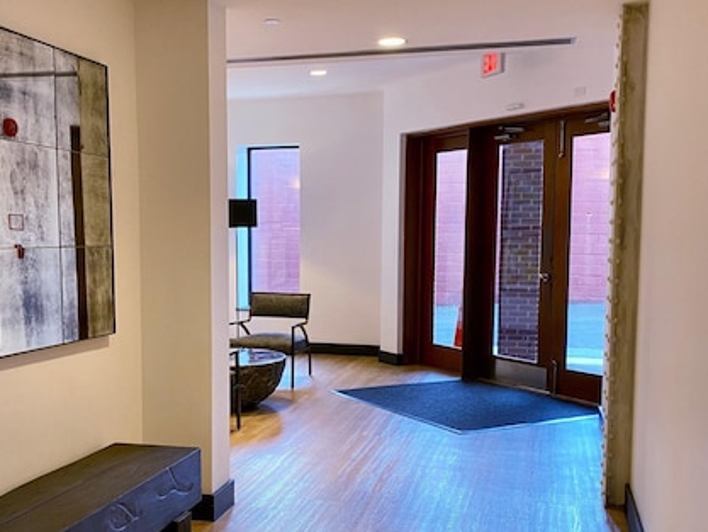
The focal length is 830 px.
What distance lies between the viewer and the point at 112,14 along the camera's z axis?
3.72 m

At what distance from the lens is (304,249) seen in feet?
29.4

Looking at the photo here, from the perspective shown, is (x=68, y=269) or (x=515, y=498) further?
(x=515, y=498)

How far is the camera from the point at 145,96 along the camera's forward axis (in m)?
3.90

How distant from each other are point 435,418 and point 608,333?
6.96 ft

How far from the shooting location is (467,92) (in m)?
7.28

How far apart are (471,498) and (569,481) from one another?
2.17ft

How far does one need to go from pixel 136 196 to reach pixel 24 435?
1.31 metres

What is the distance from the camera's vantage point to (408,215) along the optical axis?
27.0 ft

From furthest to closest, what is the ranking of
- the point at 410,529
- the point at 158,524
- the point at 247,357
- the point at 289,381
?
the point at 289,381, the point at 247,357, the point at 410,529, the point at 158,524

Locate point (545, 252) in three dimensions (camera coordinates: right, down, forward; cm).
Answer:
(155, -10, 686)

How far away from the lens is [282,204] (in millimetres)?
9122

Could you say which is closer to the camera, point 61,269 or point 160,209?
point 61,269

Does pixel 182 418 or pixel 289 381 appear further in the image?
pixel 289 381

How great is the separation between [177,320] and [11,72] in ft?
4.65

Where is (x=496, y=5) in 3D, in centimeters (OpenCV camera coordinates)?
(68, -125, 414)

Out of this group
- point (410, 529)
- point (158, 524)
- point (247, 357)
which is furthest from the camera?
point (247, 357)

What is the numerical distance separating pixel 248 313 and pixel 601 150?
3962 mm

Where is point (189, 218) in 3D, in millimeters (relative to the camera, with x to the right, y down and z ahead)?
(-775, -223, 3859)

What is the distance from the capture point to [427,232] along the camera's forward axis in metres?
8.21

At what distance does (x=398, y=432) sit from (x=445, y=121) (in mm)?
3082

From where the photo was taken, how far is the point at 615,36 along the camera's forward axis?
4.70 metres

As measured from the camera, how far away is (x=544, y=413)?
6.24 m
